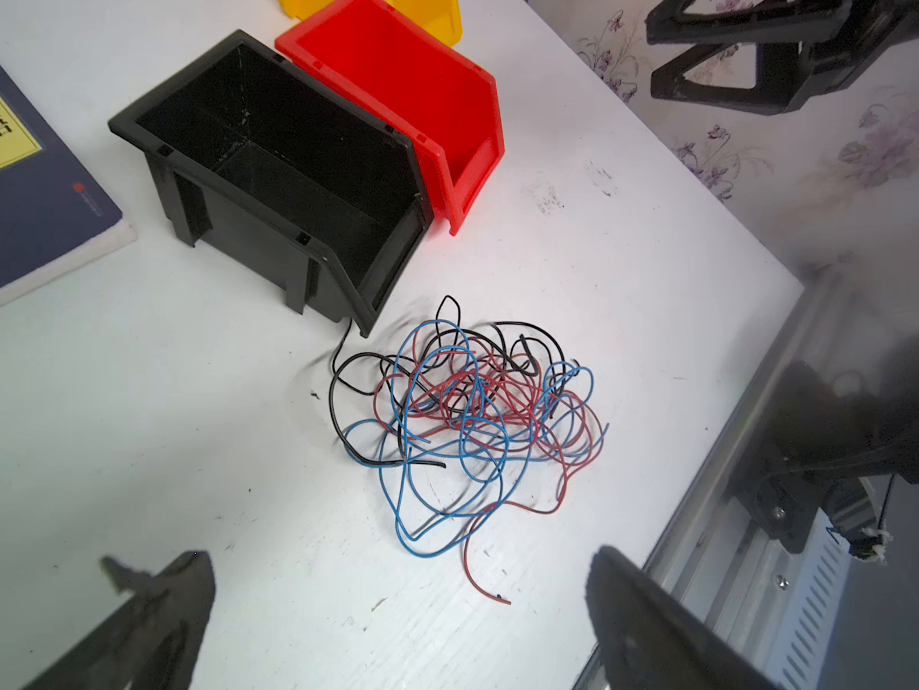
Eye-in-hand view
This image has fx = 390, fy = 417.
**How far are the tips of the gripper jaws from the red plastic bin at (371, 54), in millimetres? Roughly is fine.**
Distance is 400 mm.

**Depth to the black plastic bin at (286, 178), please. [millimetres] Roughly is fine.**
Depth: 327 mm.

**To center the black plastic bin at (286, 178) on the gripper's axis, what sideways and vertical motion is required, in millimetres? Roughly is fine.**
The gripper should go 96 mm left and 56 mm up.

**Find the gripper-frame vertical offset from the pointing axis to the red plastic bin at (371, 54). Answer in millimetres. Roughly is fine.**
The gripper's vertical error to the red plastic bin at (371, 54), expressed in its own frame, is 148 mm up.

